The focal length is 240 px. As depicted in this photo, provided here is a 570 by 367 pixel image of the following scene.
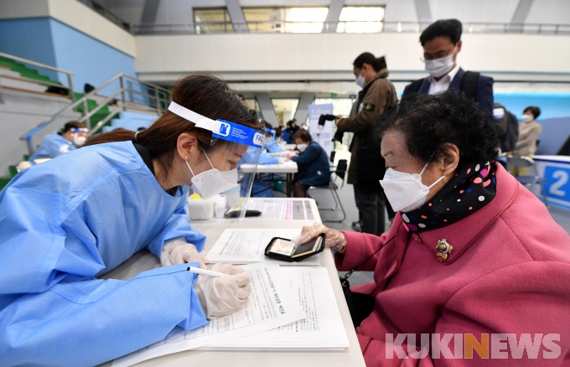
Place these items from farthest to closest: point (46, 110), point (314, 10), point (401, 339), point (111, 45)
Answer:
point (314, 10) > point (111, 45) > point (46, 110) > point (401, 339)

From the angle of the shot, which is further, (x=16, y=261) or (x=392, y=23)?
(x=392, y=23)

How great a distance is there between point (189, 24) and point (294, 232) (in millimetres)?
10051

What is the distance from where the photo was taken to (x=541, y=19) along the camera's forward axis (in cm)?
815

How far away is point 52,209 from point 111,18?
10592 mm

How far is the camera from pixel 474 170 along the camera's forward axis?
669mm

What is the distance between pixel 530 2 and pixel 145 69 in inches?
518

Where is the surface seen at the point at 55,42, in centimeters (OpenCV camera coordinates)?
(-524, -323, 556)

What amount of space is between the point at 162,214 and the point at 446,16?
1115cm

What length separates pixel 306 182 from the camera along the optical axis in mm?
3469

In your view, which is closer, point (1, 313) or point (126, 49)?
point (1, 313)

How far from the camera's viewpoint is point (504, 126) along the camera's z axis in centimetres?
230

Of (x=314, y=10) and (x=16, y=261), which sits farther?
(x=314, y=10)

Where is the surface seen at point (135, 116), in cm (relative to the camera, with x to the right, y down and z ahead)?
(-383, -171, 623)

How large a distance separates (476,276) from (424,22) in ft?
33.9

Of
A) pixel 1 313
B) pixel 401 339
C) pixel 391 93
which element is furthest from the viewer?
pixel 391 93

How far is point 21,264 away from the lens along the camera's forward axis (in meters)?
0.46

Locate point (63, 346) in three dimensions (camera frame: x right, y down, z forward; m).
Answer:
(-0.41, 0.30, 0.45)

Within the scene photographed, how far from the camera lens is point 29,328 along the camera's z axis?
1.44 ft

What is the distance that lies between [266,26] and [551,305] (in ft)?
32.5

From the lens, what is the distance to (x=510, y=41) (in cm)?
773

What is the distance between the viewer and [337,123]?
7.68 ft

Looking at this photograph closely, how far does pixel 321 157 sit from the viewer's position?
348cm
